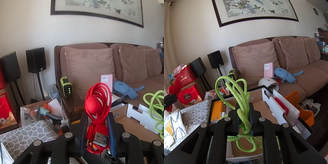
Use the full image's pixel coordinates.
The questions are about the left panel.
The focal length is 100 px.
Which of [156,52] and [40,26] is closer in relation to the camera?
[40,26]

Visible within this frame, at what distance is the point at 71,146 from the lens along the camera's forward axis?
0.224 feet

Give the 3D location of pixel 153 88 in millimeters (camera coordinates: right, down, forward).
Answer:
(833, 65, 1007)

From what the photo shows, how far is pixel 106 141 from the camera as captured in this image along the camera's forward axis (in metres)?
0.079

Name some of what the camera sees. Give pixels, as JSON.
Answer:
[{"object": "red cable", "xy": [99, 101]}]

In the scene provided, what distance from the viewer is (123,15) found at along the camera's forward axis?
1.326 metres

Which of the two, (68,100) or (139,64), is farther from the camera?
(139,64)

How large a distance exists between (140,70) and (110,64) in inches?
20.42

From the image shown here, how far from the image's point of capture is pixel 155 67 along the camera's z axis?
4.689ft

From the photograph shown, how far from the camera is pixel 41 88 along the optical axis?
103.4 cm

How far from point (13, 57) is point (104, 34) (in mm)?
1129

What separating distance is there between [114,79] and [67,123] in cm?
73.4

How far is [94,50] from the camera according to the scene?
1.059m

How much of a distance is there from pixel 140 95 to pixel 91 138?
0.992 m

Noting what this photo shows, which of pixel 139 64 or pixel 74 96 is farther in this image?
pixel 139 64

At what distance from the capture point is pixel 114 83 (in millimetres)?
934

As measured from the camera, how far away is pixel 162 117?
0.513ft

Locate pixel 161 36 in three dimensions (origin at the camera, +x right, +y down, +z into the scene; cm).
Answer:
(200.5, -127.2, 194.5)
